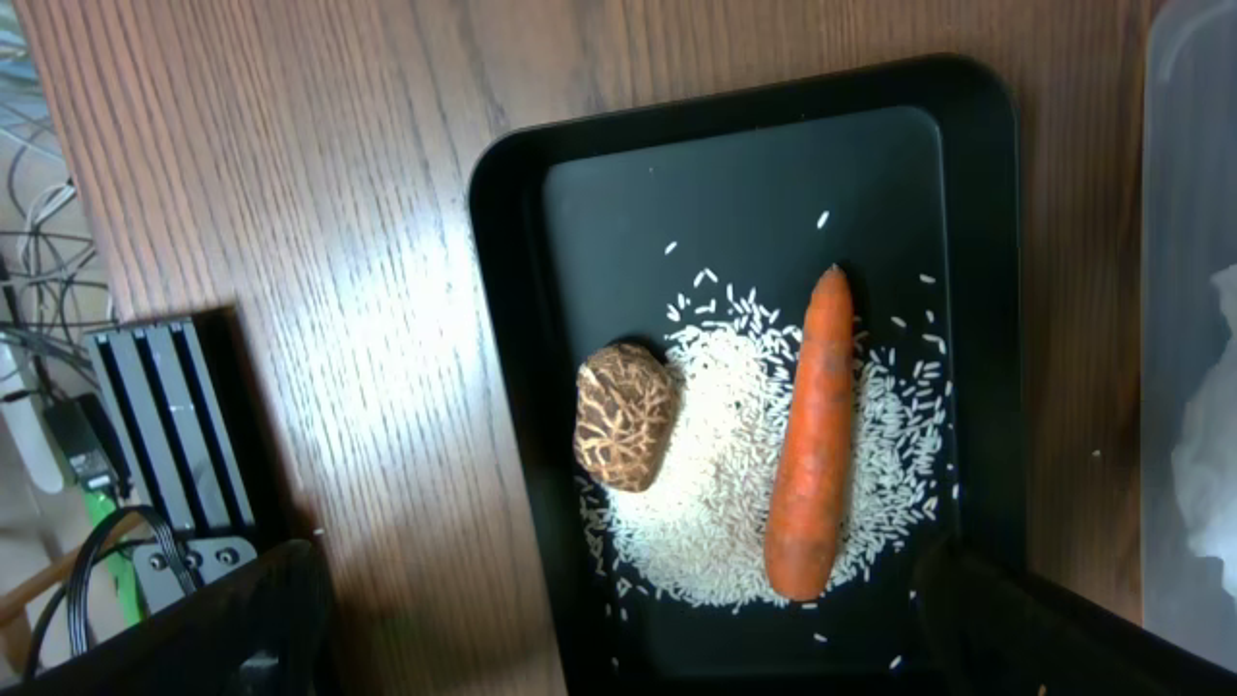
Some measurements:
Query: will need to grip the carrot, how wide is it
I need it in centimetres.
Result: 2.5
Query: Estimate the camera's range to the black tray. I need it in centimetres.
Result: 23.9
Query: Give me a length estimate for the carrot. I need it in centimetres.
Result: 13.3
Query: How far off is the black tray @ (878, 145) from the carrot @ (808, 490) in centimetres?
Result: 13.7
